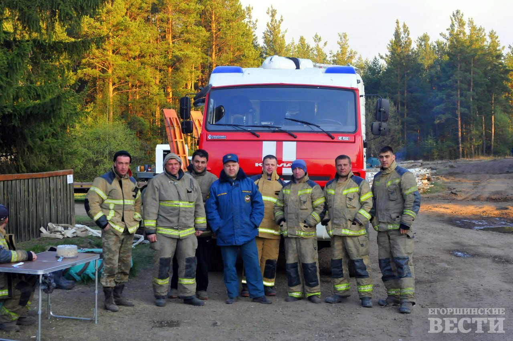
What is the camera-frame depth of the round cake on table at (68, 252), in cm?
537.1
